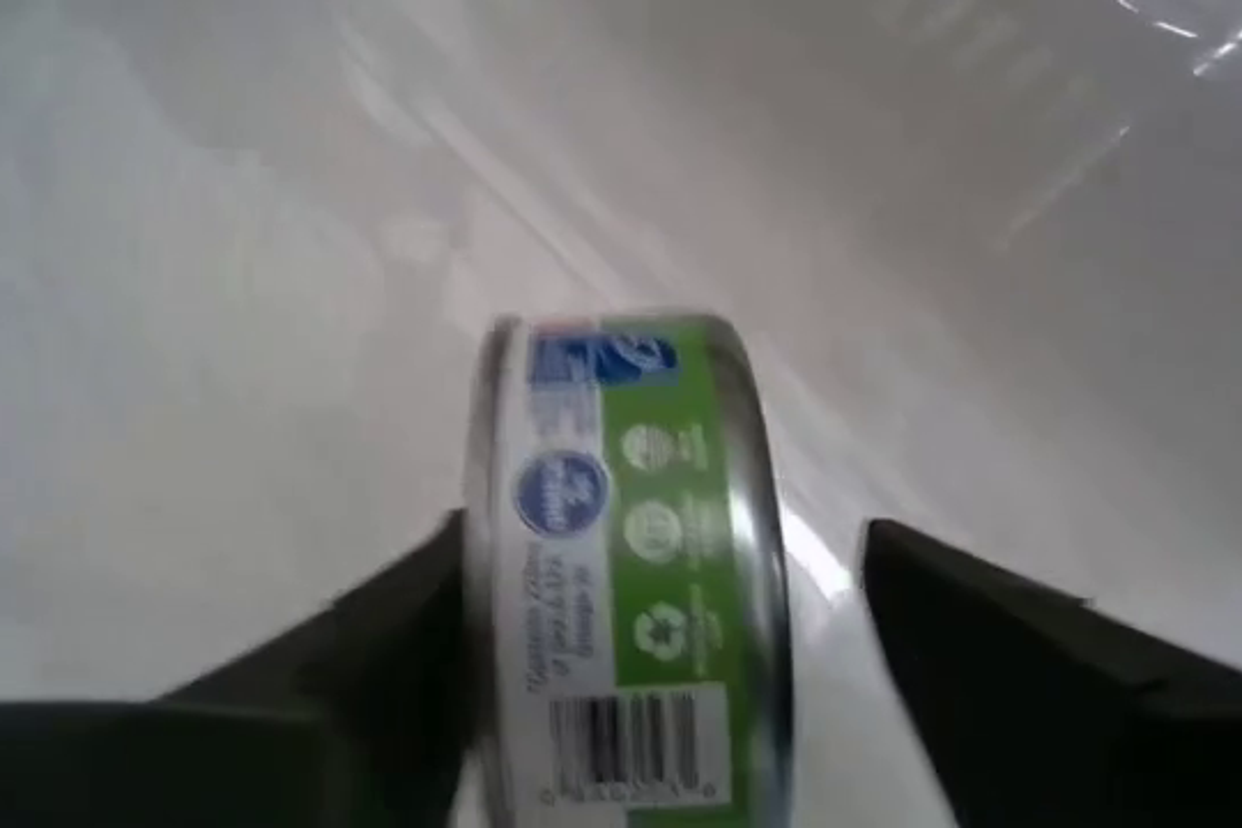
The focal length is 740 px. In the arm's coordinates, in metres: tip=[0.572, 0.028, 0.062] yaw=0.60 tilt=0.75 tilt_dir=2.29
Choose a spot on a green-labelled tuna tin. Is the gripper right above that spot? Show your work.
Green-labelled tuna tin: at (629, 596)
Spot straight below the gripper: (687, 543)
Error right in the picture: about -0.005 m
Error up in the picture: about -0.013 m
Picture right, in the arm's axes = (cos(yaw), sin(yaw)) = (cos(0.60), sin(0.60)) = (0.825, 0.565)
Picture up, in the arm's axes = (-sin(yaw), cos(yaw)) = (-0.565, 0.825)
Move = error right * picture right + error up * picture up = -0.005 * (0.825, 0.565) + (-0.013) * (-0.565, 0.825) = (0.003, -0.014) m
Goal = tip + move = (0.572, 0.028) + (0.003, -0.014) = (0.575, 0.014) m
Length of the move = sqrt(0.003^2 + (-0.014)^2) = 0.014 m
Lined up (within 0.02 m)? 0.014 < 0.02, so yes
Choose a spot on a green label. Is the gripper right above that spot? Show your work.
Green label: at (684, 642)
Spot straight below the gripper: (687, 543)
Error right in the picture: about -0.001 m
Error up in the picture: about -0.017 m
Picture right, in the arm's axes = (cos(yaw), sin(yaw)) = (cos(0.60), sin(0.60)) = (0.825, 0.565)
Picture up, in the arm's axes = (-sin(yaw), cos(yaw)) = (-0.565, 0.825)
Move = error right * picture right + error up * picture up = -0.001 * (0.825, 0.565) + (-0.017) * (-0.565, 0.825) = (0.009, -0.015) m
Goal = tip + move = (0.572, 0.028) + (0.009, -0.015) = (0.581, 0.013) m
Length of the move = sqrt(0.009^2 + (-0.015)^2) = 0.017 m
Lined up (within 0.02 m)? 0.017 < 0.02, so yes
